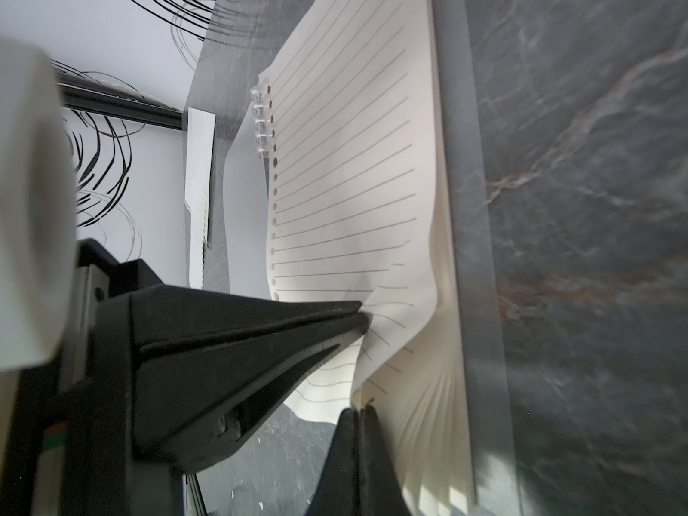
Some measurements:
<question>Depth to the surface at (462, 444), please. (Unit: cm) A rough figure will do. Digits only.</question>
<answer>9</answer>
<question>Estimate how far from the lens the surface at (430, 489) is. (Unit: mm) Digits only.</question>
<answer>93</answer>
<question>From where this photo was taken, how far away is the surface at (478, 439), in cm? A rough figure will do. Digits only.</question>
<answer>9</answer>
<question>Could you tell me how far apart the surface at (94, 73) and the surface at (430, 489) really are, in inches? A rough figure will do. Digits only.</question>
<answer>33</answer>
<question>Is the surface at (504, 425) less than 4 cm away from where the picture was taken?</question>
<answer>nope</answer>
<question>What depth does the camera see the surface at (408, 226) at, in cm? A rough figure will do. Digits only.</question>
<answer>10</answer>
